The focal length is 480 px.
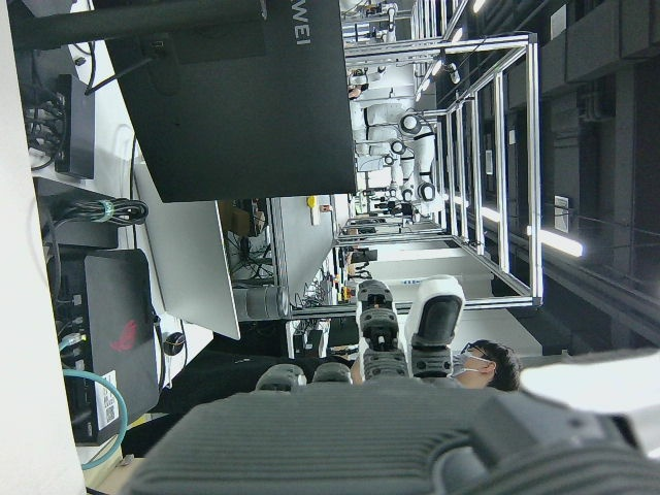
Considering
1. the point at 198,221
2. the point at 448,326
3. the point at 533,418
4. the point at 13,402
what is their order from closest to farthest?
the point at 533,418 < the point at 448,326 < the point at 13,402 < the point at 198,221

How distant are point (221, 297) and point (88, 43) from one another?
452 mm

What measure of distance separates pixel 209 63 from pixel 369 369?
0.567m

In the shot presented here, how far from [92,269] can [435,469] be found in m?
0.670

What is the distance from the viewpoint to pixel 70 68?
2.263 ft

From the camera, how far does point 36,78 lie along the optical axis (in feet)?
2.040

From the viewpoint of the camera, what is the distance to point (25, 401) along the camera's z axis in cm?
47.3

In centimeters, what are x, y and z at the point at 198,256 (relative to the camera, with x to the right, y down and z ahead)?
(-23.6, 0.9, 85.1)

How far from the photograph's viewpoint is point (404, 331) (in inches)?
8.29

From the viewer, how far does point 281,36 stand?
1.966 ft

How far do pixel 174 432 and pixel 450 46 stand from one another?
77.29 inches

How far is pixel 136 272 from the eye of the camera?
0.767 meters

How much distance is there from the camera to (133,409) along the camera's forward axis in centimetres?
73.9

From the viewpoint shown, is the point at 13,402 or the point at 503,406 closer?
the point at 503,406

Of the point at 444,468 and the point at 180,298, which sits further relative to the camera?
the point at 180,298

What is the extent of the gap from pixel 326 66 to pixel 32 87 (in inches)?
14.93

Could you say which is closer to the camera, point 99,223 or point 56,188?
point 56,188

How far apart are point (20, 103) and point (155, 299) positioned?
0.458 metres

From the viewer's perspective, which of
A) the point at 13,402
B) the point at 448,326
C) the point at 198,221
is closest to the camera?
the point at 448,326

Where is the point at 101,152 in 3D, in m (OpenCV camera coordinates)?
(-0.377, -0.163, 0.785)

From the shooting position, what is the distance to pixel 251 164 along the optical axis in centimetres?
69.2

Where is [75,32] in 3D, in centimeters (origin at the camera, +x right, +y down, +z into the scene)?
(-28.7, -24.6, 53.4)

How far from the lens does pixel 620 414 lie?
0.230 feet
